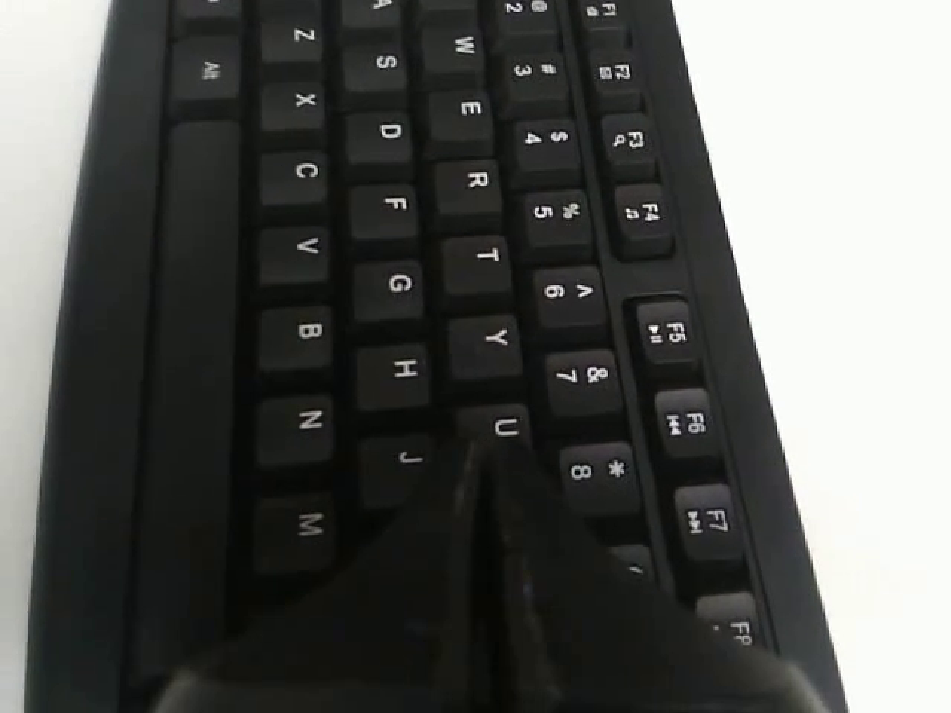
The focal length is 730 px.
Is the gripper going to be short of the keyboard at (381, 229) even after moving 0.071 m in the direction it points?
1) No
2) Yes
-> 1)
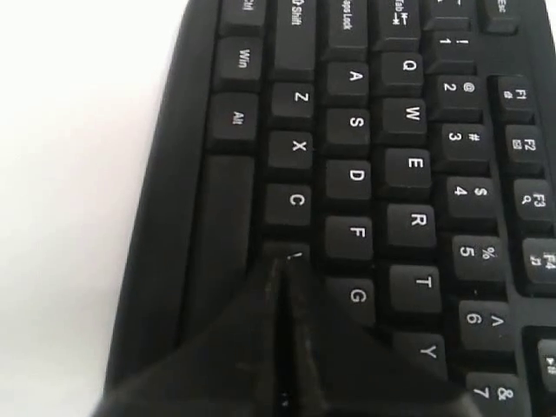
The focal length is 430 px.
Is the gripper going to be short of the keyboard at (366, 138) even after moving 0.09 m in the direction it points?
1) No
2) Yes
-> 1)
